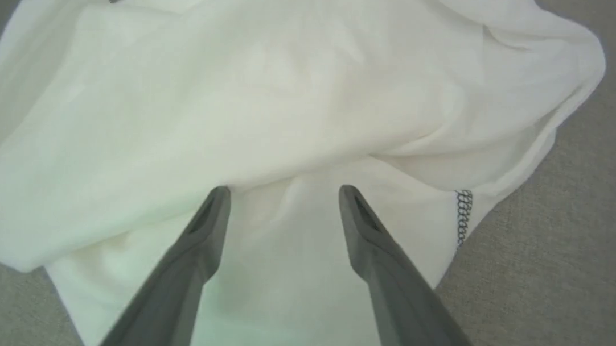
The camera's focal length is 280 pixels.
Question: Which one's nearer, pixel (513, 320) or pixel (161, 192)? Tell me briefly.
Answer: Pixel (161, 192) is in front.

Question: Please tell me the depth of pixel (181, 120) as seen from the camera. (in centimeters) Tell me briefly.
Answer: The camera is 13.5 centimeters from pixel (181, 120).

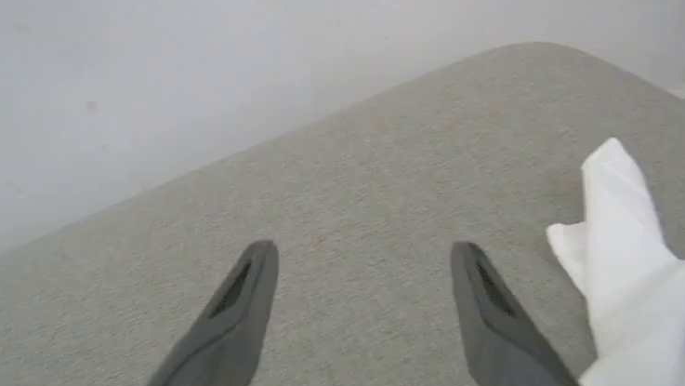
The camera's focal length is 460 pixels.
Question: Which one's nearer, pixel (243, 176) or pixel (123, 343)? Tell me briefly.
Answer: Pixel (123, 343) is in front.

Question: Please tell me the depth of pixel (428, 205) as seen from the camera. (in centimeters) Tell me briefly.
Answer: The camera is 28.7 centimeters from pixel (428, 205).

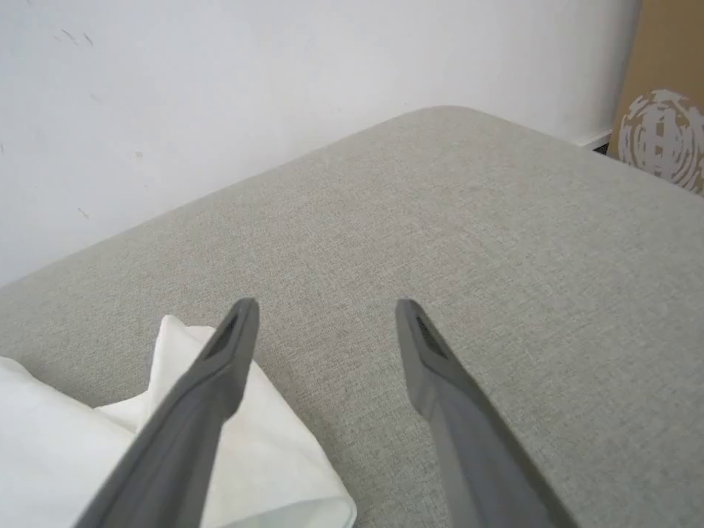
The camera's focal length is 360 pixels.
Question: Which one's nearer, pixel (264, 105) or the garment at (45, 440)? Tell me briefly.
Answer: The garment at (45, 440) is in front.

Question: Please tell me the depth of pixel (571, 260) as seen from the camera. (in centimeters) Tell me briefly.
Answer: The camera is 24.2 centimeters from pixel (571, 260).

